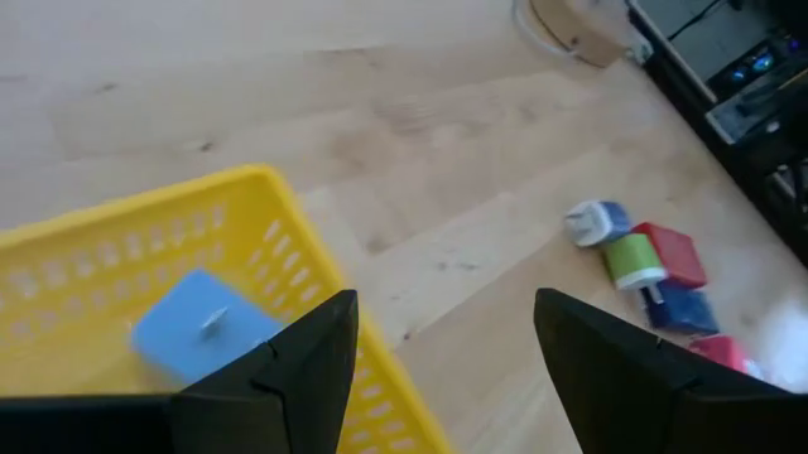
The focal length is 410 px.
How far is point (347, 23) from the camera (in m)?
0.30
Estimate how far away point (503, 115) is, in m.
0.34
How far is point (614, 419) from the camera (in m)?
0.07
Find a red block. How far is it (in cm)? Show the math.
Location: (672, 244)
Edges: (654, 225), (700, 285)
Apparent span = sqrt((700 - 654)^2 + (285 - 225)^2) = 76 px
Real span ≈ 5.8 cm
Depth = focal length * real span / apparent span = 410 * 5.8 / 76 = 31.3 cm
